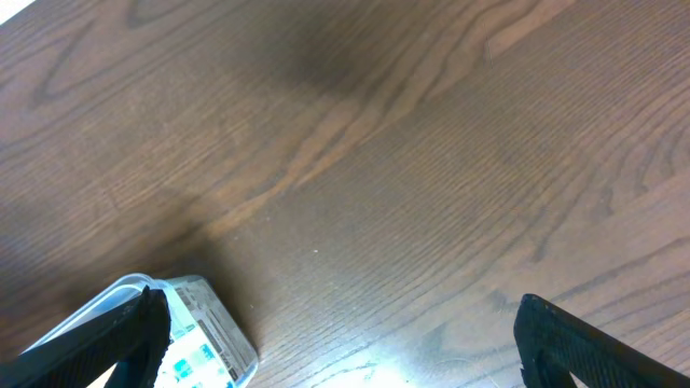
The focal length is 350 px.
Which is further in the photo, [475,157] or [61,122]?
[61,122]

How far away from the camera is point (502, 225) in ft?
1.046

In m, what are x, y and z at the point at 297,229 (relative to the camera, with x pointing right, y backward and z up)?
(-0.043, -0.339, -0.035)

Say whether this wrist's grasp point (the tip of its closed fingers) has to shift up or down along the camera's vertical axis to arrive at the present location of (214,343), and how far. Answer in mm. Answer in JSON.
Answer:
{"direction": "down", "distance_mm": 86}

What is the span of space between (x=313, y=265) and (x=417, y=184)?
0.412ft

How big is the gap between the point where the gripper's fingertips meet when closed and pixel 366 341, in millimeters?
251

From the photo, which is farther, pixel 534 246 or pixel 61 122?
pixel 61 122

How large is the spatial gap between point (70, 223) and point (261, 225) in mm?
208

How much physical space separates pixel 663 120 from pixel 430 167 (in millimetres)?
211

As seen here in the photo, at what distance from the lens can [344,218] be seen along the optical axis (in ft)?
1.099

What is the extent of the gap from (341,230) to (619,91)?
0.287m

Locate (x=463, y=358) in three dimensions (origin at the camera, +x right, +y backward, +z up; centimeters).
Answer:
(10.9, -31.2, -14.9)

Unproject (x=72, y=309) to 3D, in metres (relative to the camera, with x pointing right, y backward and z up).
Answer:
(-0.277, -0.356, -0.121)

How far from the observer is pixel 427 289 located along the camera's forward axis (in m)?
0.321

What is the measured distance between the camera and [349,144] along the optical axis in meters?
0.341

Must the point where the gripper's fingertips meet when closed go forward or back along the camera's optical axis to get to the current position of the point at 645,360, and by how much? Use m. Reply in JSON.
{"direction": "back", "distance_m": 0.033}

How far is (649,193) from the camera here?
1.010 ft

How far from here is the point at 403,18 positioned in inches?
13.63

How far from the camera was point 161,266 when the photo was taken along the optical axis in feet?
1.150

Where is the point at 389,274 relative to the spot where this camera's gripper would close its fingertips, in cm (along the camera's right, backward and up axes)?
(4.5, -23.1, -4.1)

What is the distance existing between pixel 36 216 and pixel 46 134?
8.9cm

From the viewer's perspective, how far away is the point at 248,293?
0.339 m

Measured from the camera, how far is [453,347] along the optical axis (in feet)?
1.031

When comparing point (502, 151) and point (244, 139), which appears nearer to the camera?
point (502, 151)

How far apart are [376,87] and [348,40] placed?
5.8cm
